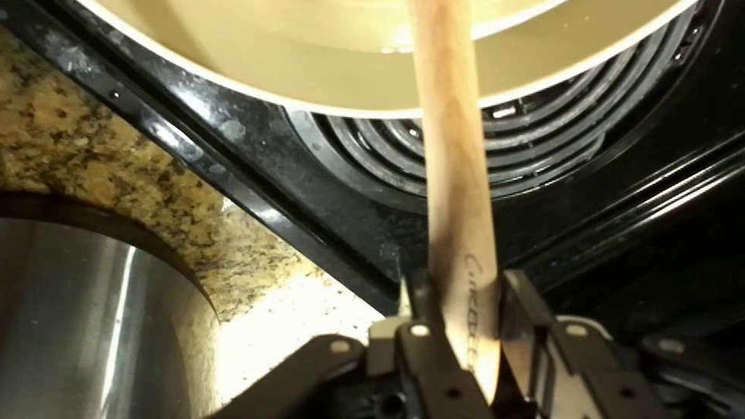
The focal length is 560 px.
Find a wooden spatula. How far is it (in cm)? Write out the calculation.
Pixel: (461, 222)
Edges: (427, 191), (488, 186)
Size in the image = √((488 − 427)² + (191 − 186)²) = 61 px
True size ≈ 1.7 cm
Depth = focal length × true size ÷ size in the image = 560 × 1.7 ÷ 61 = 15.6 cm
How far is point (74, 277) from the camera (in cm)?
30.3
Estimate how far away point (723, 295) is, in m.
0.336
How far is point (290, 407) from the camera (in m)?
0.100
